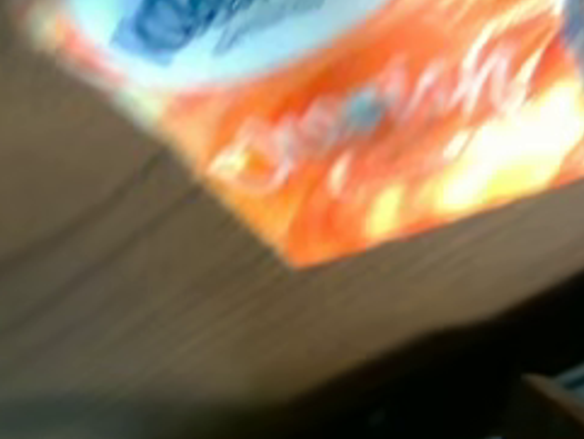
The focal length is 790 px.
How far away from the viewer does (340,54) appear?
9.4 centimetres

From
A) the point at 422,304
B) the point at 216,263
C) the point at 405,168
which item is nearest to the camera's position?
the point at 405,168

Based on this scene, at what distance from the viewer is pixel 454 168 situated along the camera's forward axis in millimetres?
118

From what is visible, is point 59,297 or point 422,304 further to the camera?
point 422,304

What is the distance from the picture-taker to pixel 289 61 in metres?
0.094

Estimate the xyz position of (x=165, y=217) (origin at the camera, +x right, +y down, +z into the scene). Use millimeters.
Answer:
(-28, 0, 171)

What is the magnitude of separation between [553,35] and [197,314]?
13.4 centimetres

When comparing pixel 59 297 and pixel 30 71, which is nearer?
pixel 30 71

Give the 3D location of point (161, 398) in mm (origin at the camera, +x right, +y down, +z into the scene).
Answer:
(-43, 58, 256)

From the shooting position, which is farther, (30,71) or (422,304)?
(422,304)

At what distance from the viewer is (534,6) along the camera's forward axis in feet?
0.307

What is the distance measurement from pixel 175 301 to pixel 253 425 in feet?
0.331

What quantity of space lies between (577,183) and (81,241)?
0.361 feet

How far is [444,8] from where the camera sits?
3.58 inches

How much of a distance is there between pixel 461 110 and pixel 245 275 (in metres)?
0.100

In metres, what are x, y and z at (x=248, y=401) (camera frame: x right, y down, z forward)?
(-0.016, 0.060, 0.268)

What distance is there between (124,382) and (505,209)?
0.122 meters

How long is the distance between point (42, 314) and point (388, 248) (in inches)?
3.47

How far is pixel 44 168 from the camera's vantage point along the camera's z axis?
149 millimetres

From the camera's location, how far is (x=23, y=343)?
20.9 cm

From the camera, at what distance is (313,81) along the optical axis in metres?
0.098

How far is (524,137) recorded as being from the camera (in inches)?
4.46

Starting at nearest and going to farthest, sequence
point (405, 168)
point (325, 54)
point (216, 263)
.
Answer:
point (325, 54) → point (405, 168) → point (216, 263)
